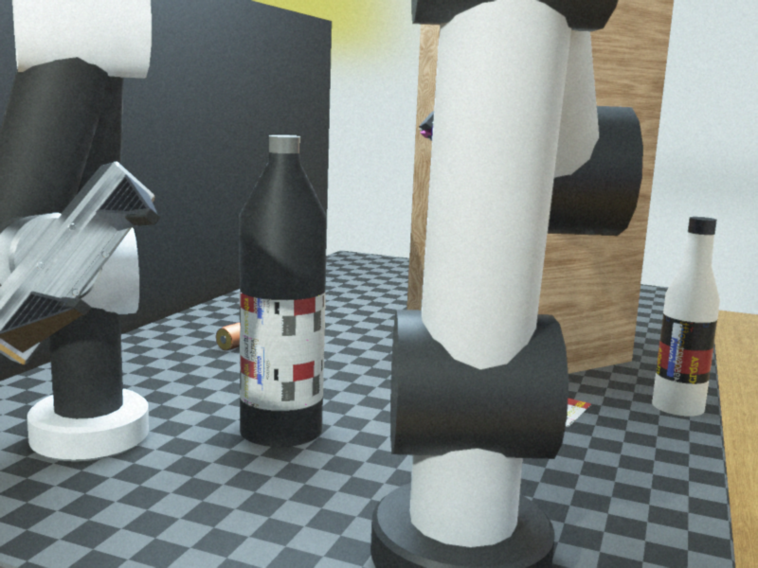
**From the camera's point of view, is the bottle @ <282, 303> or the spot at <426, 17> farther away?**
The bottle @ <282, 303> is more distant.

**I'm trying to tell which is farther from the camera, the spot at <561, 168> or the spot at <312, 352>.**
The spot at <312, 352> lies farther out.

**From this vantage point, how far off is the spot at <521, 425>? In millimeters, please.**
It's about 538 millimeters away.

**The spot at <679, 448> — depth? In millimeters, please.**
837 millimeters, roughly.

**Calculate the distance from the bottle @ <282, 303> to the spot at <312, 352>. In millimeters, please.**
Roughly 63 millimeters in a straight line.

**quick q: the spot at <115, 176> under 720 millimeters from the cam?**
yep

**From this vantage point, how far off is the spot at <309, 154>? In millimeters, please.**
Maybe 1744 millimeters.

